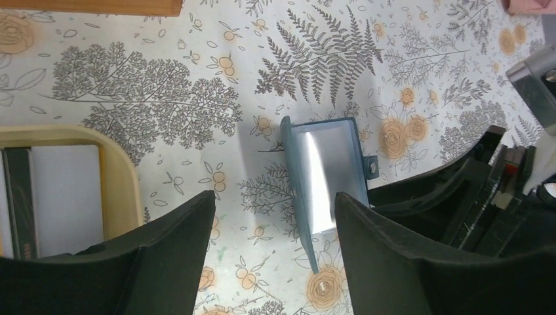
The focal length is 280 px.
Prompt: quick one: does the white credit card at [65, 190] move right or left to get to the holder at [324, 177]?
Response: Right.

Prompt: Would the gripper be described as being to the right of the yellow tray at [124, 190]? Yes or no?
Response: Yes.

